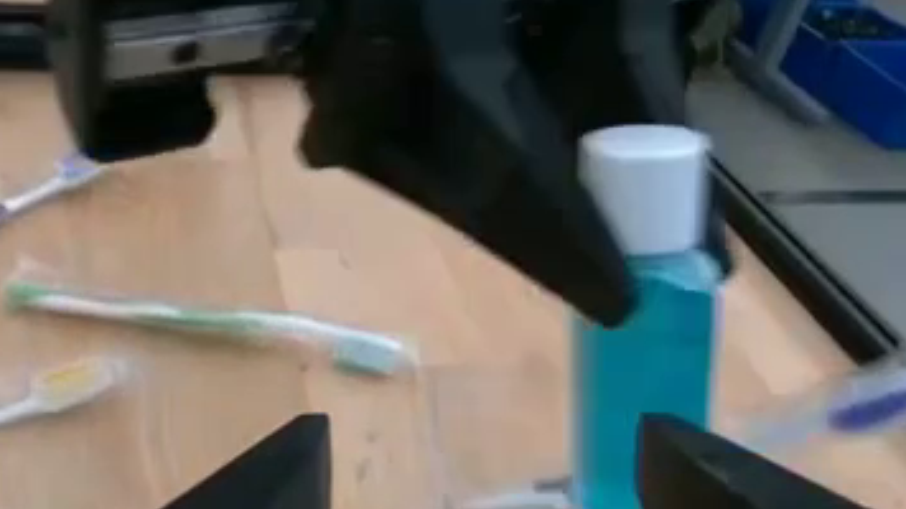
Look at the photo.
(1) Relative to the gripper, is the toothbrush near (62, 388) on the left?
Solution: Yes
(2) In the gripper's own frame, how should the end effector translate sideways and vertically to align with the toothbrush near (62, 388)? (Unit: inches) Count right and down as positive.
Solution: -5.9, 3.7
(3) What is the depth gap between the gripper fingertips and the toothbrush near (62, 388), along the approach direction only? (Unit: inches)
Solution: 8.0
